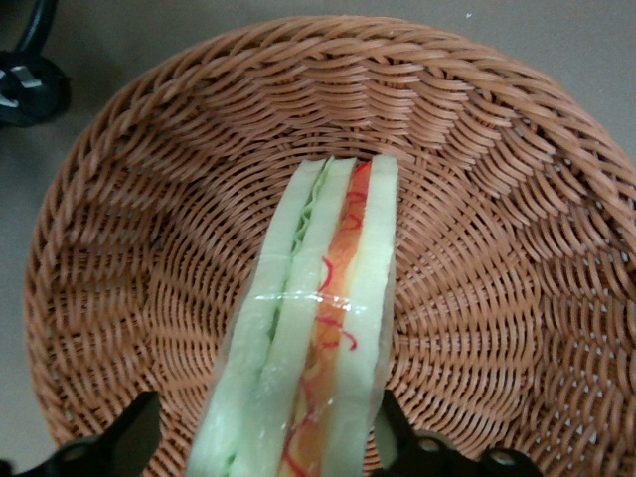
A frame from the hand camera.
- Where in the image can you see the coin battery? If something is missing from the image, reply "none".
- none
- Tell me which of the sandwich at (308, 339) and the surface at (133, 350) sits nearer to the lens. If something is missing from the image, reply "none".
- The sandwich at (308, 339).
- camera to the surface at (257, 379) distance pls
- 125 millimeters.
